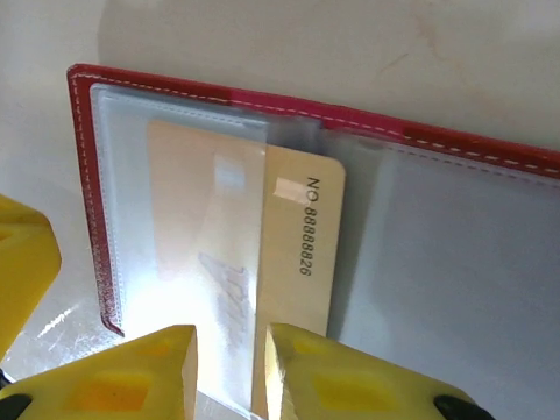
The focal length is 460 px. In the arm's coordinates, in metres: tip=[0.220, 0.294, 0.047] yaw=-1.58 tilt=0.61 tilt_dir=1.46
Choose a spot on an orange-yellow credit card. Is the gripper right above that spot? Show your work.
Orange-yellow credit card: pixel (305, 242)
Where the gripper would land: (288, 289)
Offset right in the picture: about 0.003 m
Offset up in the picture: about 0.014 m
Picture right, in the arm's axes = (cos(yaw), sin(yaw)) = (cos(-1.58), sin(-1.58)) = (-0.009, -1.000)
Picture up, in the arm's axes = (-sin(yaw), cos(yaw)) = (1.000, -0.009)
Move = offset right * picture right + offset up * picture up = 0.003 * (-0.009, -1.000) + 0.014 * (1.000, -0.009) = (0.014, -0.003) m
New position = tip + move = (0.220, 0.294) + (0.014, -0.003) = (0.234, 0.291) m
Length of the move = sqrt(0.014^2 + (-0.003)^2) = 0.014 m
Lined up (within 0.02 m)? 0.014 < 0.02, so yes
